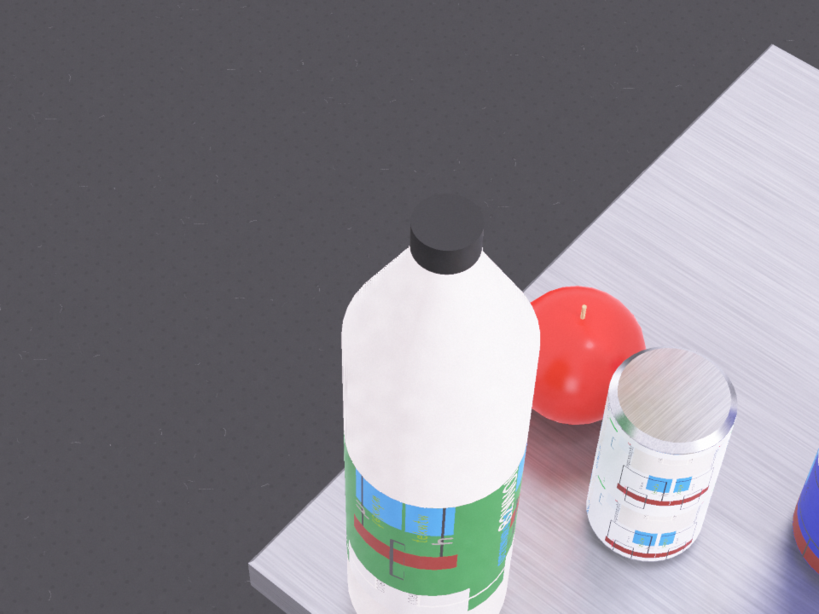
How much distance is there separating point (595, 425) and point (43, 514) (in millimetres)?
1112

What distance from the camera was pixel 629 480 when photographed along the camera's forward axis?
89.4 centimetres

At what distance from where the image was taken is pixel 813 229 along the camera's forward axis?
1.100 m

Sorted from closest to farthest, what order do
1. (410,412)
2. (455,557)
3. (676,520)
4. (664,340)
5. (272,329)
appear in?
(410,412), (455,557), (676,520), (664,340), (272,329)

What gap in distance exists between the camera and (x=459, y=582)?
2.823 ft

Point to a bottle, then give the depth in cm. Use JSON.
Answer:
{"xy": [436, 420], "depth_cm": 73.6}

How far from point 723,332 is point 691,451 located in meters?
0.205

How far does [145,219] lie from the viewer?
2.234m

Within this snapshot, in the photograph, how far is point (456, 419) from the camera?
28.97 inches

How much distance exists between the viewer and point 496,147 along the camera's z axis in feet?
7.606

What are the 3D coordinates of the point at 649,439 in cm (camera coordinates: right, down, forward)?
(12.0, 6.7, 86.1)

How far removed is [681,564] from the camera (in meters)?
0.956

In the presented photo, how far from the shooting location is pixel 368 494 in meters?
0.812

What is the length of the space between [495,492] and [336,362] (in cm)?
130.8

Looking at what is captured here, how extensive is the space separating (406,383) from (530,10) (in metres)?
1.815

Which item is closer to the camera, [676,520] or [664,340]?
[676,520]

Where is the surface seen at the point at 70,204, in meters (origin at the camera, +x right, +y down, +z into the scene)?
(-0.444, -0.135, 2.247)

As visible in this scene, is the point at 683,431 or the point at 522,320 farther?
the point at 683,431
